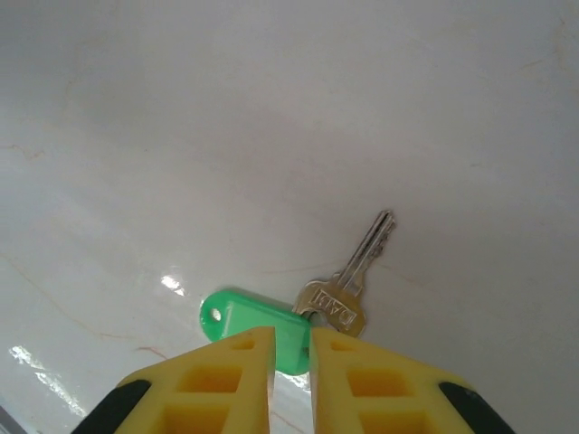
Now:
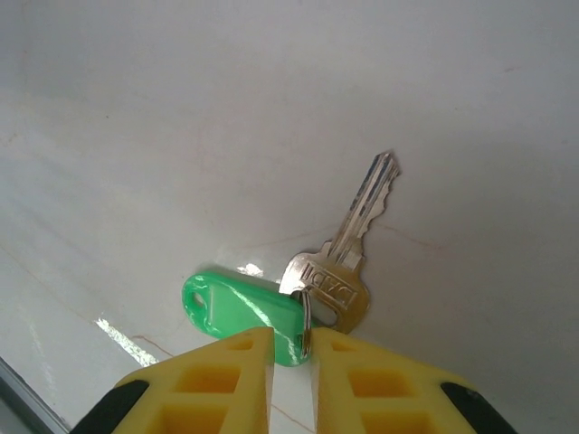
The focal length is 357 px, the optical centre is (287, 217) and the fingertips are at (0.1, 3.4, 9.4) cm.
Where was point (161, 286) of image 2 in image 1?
[177, 301]
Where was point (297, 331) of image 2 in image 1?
[304, 344]
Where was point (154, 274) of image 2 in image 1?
[171, 291]
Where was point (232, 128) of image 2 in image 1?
[263, 176]
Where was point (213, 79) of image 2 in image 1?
[252, 135]
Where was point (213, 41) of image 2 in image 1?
[256, 106]
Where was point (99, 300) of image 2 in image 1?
[108, 313]
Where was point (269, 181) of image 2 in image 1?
[291, 221]
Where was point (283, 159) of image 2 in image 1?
[305, 206]
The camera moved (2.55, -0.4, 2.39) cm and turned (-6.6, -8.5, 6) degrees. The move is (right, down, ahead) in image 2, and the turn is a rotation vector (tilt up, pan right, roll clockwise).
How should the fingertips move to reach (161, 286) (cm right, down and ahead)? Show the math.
Match in image 1: (177, 301)
Lens distortion: small
Corrected for the turn = (177, 301) rotated by (6.6, 8.5, -6) degrees = (241, 264)
Shift in x = 241 - 161 = 80 px
Pixels from centre = 241 - 287 = -46 px
Depth = (focal length * move right - pixels from centre * move ahead) / shift = (357 * 2.55 - (-46) * 2.39) / 80 = (910.35 - (-109.94)) / 80 = 1020.29 / 80 = 12.8 cm
Right of the camera = (x - centre x) * depth / focal length = (161 - 287) * 12.8 / 357 = -4.5 cm
Down from the camera = (y - centre y) * depth / focal length = (286 - 217) * 12.8 / 357 = 2.5 cm
Offset = (right, down, depth) - fingertips = (-4.5, 2.5, 12.8) - (0.1, 3.4, 9.4) = (-4.6, -0.9, 3.4) cm
Between the fingers? no
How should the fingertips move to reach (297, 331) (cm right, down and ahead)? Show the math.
Match in image 1: (304, 344)
Lens distortion: small
Corrected for the turn = (304, 344) rotated by (6.6, 8.5, -6) degrees = (367, 296)
Shift in x = 367 - 297 = 70 px
Pixels from centre = 367 - 287 = 80 px
Depth = (focal length * move right - pixels from centre * move ahead) / shift = (357 * 2.55 - 80 * 2.39) / 70 = (910.35 - 191.2) / 70 = 719.15 / 70 = 10.3 cm
Right of the camera = (x - centre x) * depth / focal length = (297 - 287) * 10.3 / 357 = 0.3 cm
Down from the camera = (y - centre y) * depth / focal length = (331 - 217) * 10.3 / 357 = 3.3 cm
Offset = (right, down, depth) - fingertips = (0.3, 3.3, 10.3) - (0.1, 3.4, 9.4) = (0.2, -0.1, 0.9) cm
Between the fingers? maybe
